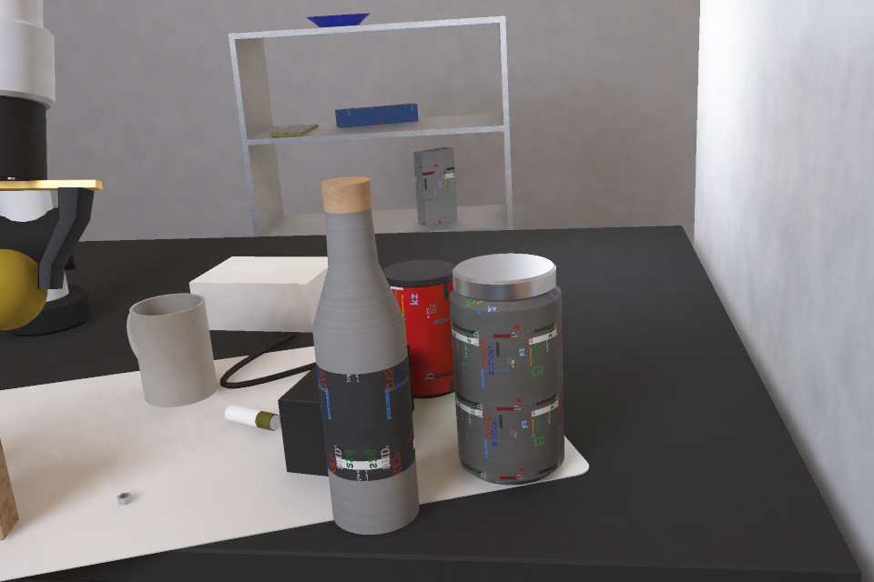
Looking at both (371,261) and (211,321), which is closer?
(371,261)

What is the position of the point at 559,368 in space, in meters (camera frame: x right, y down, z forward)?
(0.086, 0.055, 0.621)

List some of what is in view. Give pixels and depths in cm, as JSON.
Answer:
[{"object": "jar", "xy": [508, 367], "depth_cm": 59.7}, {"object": "mug", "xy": [173, 349], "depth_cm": 78.4}]

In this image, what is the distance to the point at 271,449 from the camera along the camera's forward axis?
2.319 feet

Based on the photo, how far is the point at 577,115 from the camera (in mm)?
3409

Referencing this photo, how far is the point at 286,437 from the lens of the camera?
2.163 feet

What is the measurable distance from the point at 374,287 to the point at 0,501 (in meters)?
0.303

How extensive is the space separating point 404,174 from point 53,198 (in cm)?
146.2

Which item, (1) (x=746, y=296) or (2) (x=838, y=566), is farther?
(1) (x=746, y=296)

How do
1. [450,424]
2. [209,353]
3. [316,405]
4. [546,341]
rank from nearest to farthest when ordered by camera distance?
1. [546,341]
2. [316,405]
3. [450,424]
4. [209,353]

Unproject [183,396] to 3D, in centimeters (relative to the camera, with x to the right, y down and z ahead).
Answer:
(-23.0, 9.5, 79.8)

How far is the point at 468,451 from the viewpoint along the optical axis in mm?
635

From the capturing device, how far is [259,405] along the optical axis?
792 millimetres

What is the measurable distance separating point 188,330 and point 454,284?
11.66 inches

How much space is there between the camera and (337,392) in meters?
0.555

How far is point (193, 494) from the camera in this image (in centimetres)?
64.7

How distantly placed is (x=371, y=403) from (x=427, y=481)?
11.8 cm

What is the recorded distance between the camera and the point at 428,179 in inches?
81.25
